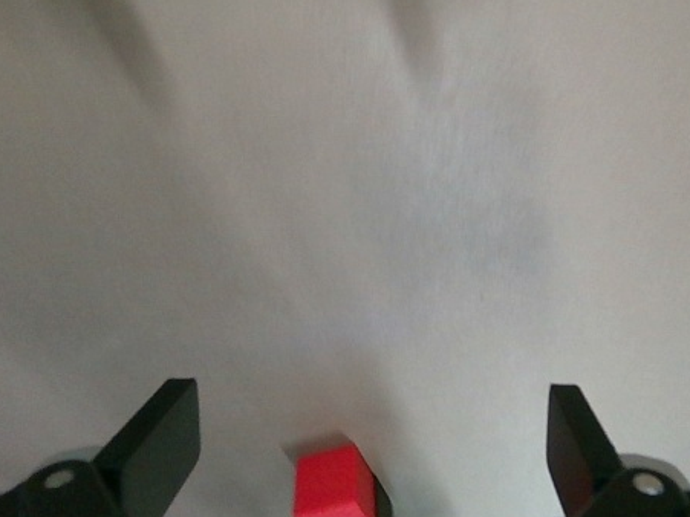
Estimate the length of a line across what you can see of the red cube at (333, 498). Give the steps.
True span ≈ 4.1 cm
Endpoints: (295, 508), (373, 488)
Span in the image = √((373 − 295)² + (508 − 488)²) = 81 px
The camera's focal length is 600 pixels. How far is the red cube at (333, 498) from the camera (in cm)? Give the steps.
Depth = focal length × true span / span in the image = 600 × 4.1 / 81 = 30.4 cm
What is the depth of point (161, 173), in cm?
21.6
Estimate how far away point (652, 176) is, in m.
0.231
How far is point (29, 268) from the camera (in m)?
0.236
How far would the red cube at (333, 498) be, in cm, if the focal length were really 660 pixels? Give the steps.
Depth = focal length × true span / span in the image = 660 × 4.1 / 81 = 33.4 cm
